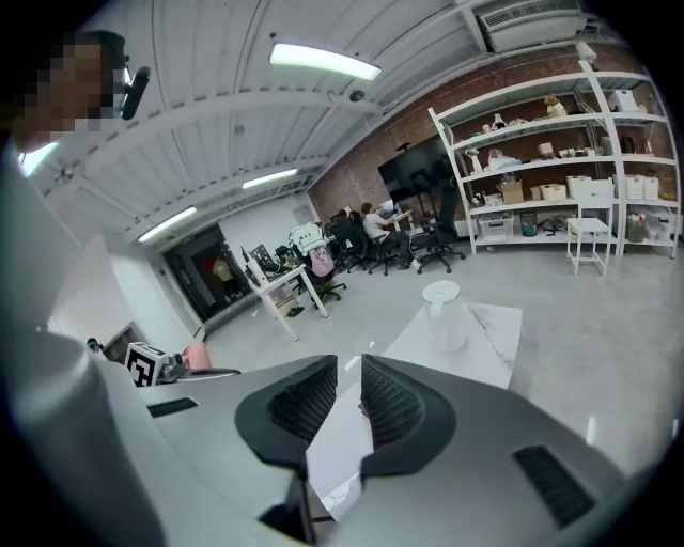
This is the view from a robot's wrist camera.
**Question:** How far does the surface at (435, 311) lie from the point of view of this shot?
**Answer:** Roughly 490 mm

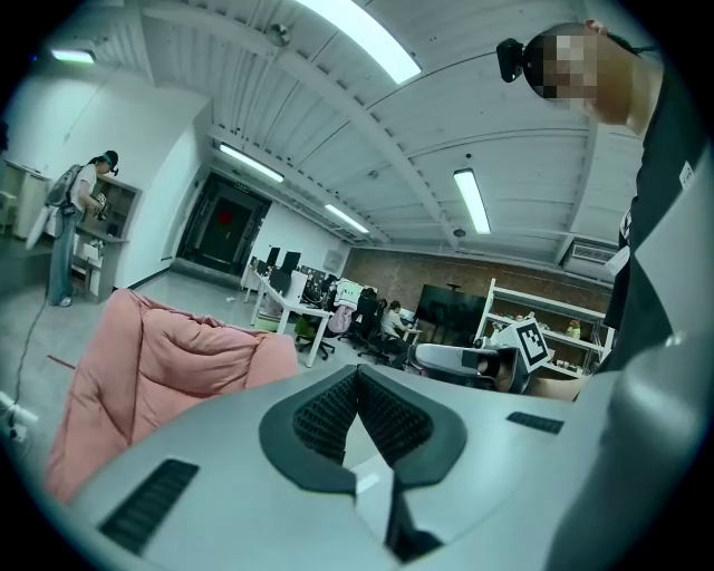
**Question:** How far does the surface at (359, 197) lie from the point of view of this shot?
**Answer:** Roughly 3483 mm

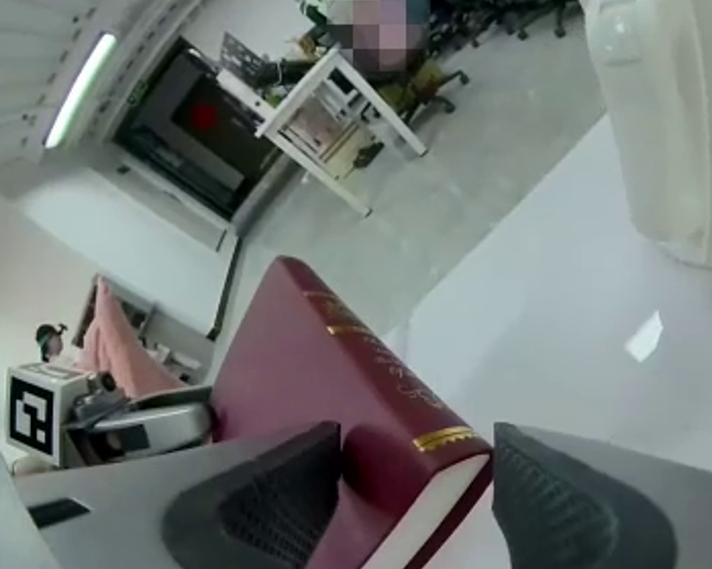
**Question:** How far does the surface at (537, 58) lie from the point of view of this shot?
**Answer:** Roughly 1391 mm

